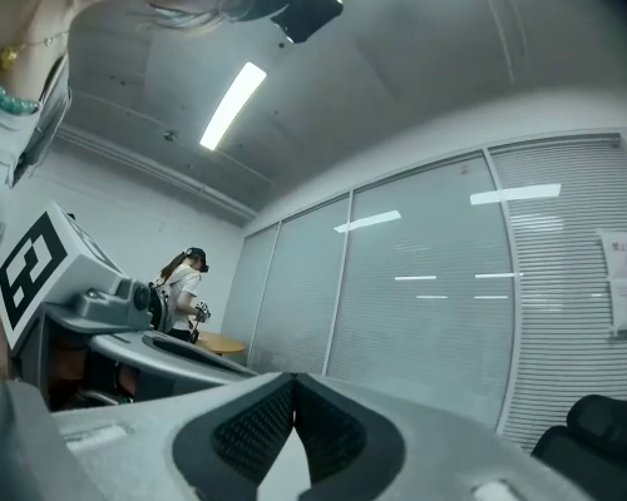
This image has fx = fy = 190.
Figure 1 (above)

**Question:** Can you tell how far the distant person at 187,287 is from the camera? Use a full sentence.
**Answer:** The estimated depth of the distant person at 187,287 from the camera is 3.6 feet.

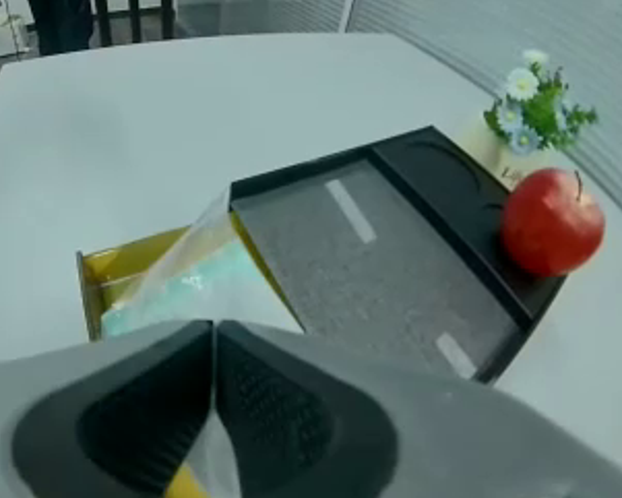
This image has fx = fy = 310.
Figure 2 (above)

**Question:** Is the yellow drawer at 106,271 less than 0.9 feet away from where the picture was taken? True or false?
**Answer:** True

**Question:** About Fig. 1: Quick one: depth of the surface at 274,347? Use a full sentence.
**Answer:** The distance from the camera to the surface at 274,347 is 5.5 feet.

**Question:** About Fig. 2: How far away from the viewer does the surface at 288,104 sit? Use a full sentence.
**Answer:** The distance from the camera to the surface at 288,104 is 1.4 feet.

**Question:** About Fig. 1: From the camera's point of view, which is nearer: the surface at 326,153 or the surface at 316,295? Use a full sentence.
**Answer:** Comparing the surface at 326,153 and the surface at 316,295, the smaller distance from the camera belongs to the surface at 316,295.

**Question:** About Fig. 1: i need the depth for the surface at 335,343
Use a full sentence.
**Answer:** Along the camera's viewing axis, the surface at 335,343 is 4.2 feet out.

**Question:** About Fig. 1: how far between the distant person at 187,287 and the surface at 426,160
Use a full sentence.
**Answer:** A string stretched from the distant person at 187,287 to the surface at 426,160 would measure 6.4 feet.

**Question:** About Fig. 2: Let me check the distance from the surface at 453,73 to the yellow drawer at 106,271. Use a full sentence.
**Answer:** The straight-line distance between the surface at 453,73 and the yellow drawer at 106,271 is 2.8 feet.

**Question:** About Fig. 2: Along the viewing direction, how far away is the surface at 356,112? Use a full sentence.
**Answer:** The surface at 356,112 sits 1.5 feet from the camera.

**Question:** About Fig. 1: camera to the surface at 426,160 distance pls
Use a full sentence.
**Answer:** The surface at 426,160 appears at a camera distance of 4.3 feet.

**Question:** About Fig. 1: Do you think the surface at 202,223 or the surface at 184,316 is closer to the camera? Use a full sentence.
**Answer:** For the surface at 202,223 versus the surface at 184,316, closer to the camera is the surface at 184,316.

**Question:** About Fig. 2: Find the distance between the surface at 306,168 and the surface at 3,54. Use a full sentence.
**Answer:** distance from the surface at 306,168 to the surface at 3,54 is roughly 9.3 feet

